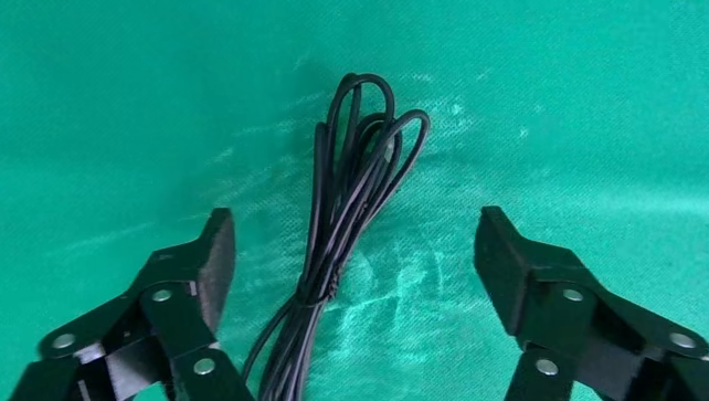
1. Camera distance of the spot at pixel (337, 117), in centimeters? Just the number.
17.5
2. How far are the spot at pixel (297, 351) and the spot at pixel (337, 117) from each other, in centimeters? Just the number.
8.7
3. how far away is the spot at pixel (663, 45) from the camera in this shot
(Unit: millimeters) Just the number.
202
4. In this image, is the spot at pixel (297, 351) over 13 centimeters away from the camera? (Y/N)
Y.
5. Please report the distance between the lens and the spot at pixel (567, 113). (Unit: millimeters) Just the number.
198
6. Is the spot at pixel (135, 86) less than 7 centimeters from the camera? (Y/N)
N.
